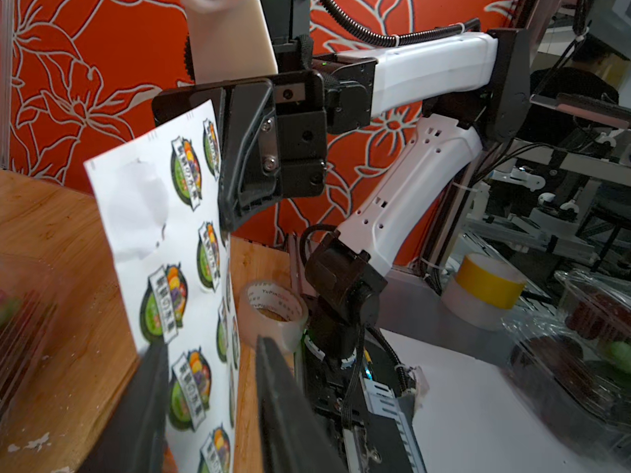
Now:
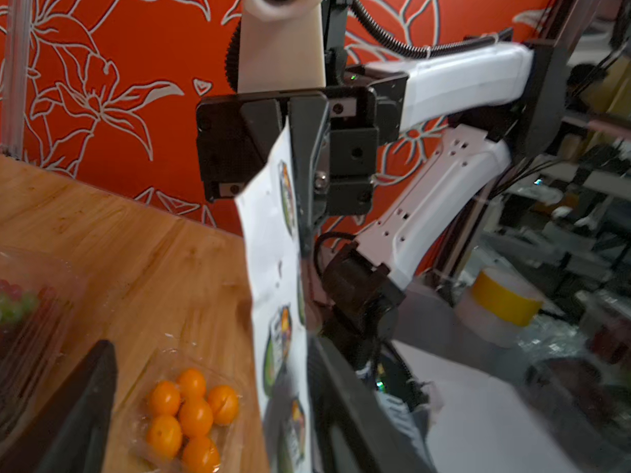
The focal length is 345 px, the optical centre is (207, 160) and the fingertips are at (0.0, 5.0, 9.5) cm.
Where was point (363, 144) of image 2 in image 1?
[312, 127]
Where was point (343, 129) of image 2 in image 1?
[292, 113]
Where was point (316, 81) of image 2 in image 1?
[267, 69]
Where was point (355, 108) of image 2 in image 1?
[304, 92]
